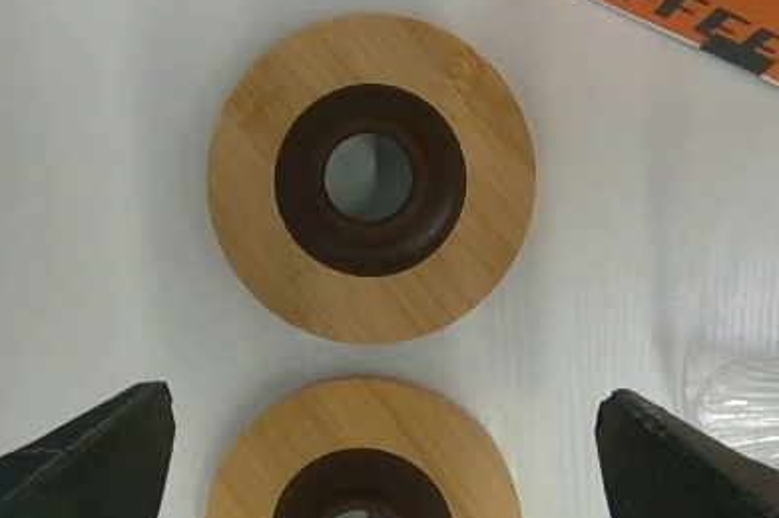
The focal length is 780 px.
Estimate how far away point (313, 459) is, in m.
0.30
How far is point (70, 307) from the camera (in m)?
0.31
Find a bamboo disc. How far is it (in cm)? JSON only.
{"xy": [397, 277], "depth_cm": 28.5}
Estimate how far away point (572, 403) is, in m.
0.30
